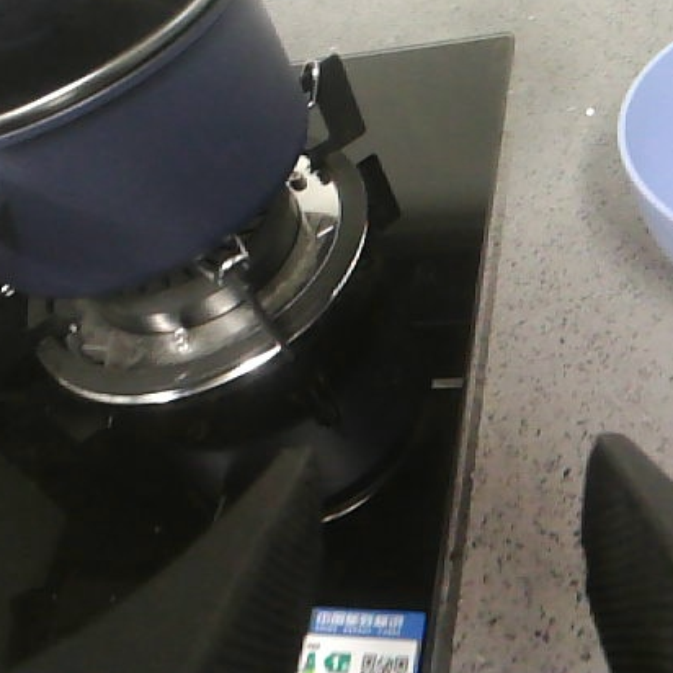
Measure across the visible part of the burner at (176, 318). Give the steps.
Physical size ≈ 16.1 cm
Opposite edges: (60, 381), (367, 216)
Size in the image = √((367 - 60)² + (381 - 216)²) = 349 px
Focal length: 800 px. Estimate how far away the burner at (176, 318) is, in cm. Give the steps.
Distance = focal length · physical size / size in the image = 800 · 16.1 / 349 = 36.9 cm
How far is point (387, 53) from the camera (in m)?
0.511
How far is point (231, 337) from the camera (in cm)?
36.3
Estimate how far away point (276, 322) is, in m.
0.365
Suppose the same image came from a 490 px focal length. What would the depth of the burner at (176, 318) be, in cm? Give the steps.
Distance = focal length · physical size / size in the image = 490 · 16.1 / 349 = 22.6 cm
